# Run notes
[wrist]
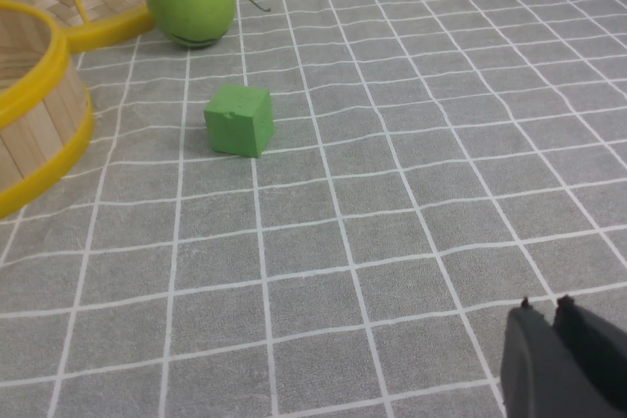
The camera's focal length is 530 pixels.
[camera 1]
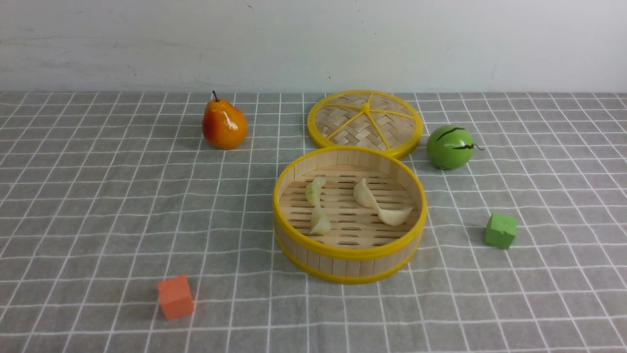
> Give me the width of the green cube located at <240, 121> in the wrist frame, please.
0.049 m
